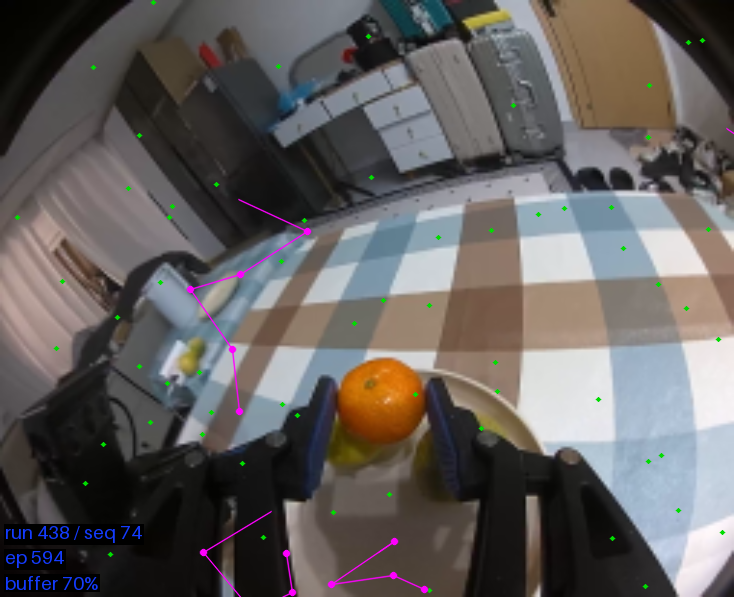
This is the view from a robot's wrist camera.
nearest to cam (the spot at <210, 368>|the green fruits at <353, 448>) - The green fruits at <353, 448>
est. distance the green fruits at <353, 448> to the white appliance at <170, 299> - 110.3 centimetres
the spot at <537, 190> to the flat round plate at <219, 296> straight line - 141.5 centimetres
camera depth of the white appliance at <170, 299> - 88.5 centimetres
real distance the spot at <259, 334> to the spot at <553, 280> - 36.3 centimetres
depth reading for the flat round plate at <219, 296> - 82.8 centimetres
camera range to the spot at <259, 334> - 37.3 centimetres
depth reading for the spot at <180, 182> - 221.8 centimetres
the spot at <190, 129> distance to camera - 162.0 centimetres
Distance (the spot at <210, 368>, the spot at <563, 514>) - 74.7 centimetres
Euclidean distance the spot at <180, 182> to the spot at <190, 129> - 80.8 centimetres
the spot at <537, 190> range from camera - 108.9 centimetres
